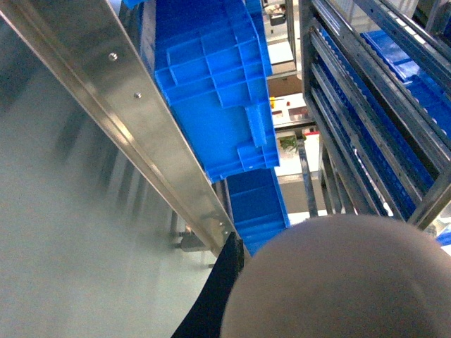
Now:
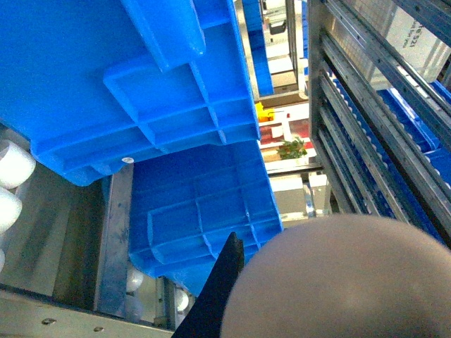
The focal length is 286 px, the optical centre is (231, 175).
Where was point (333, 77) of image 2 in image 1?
[322, 32]
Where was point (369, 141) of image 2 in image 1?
[351, 80]
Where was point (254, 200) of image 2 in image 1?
[242, 33]
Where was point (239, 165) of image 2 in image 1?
[232, 18]
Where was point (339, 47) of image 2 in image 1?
[325, 0]
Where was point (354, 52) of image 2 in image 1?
[338, 1]
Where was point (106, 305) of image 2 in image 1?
[146, 63]
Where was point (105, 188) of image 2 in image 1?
[141, 15]
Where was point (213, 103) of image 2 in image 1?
out of view
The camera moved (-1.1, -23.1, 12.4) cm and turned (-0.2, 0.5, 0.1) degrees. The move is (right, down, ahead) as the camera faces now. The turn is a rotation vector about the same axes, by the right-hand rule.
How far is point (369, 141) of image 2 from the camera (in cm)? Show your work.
Same point in image 1: (351, 80)
Lens distortion: small
With the camera's turn undone = (351, 80) rotated by (0.2, -0.5, -0.1) degrees = (348, 79)
Parallax in y = 79 − 141 = -62 px
Pixels from centre = 79 − 175 = -96 px
Depth = (focal length × move down − pixels from centre × move ahead) / parallax = (286 × (-23.1) − (-96) × 12.4) / (-62) = (-6606.6 − (-1190.4)) / (-62) = -5416.2 / (-62) = 87.4 cm
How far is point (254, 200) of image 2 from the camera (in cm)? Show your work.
Same point in image 1: (242, 33)
Lens distortion: small
With the camera's turn undone = (242, 33) rotated by (0.2, -0.5, -0.1) degrees = (239, 32)
Parallax in y = 32 − 200 = -168 px
Pixels from centre = 32 − 175 = -143 px
Depth = (focal length × move down − pixels from centre × move ahead) / parallax = (286 × (-23.1) − (-143) × 12.4) / (-168) = (-6606.6 − (-1773.2)) / (-168) = -4833.4 / (-168) = 28.8 cm
